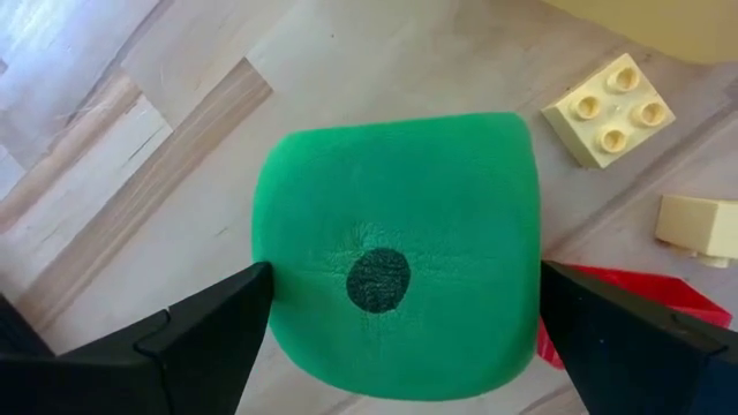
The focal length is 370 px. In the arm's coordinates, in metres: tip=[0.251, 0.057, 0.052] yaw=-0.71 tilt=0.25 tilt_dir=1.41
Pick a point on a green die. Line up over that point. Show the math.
Green die: at (398, 251)
Going straight down, the gripper lands at: (406, 275)
Gap right in the image ≈ -0.002 m
Gap up in the image ≈ 0.009 m
Image right, in the arm's axes = (cos(yaw), sin(yaw)) = (cos(-0.71), sin(-0.71)) = (0.758, -0.652)
Image up, in the arm's axes = (-sin(yaw), cos(yaw)) = (0.652, 0.758)
Move = gap right × image right + gap up × image up = -0.002 × (0.758, -0.652) + 0.009 × (0.652, 0.758) = (0.004, 0.008) m
New position = tip + move = (0.251, 0.057) + (0.004, 0.008) = (0.255, 0.065) m
Length of the move = √(0.004² + 0.008²) = 0.009 m
Lined up before the move (within 0.02 m)? 0.009 < 0.02, so yes
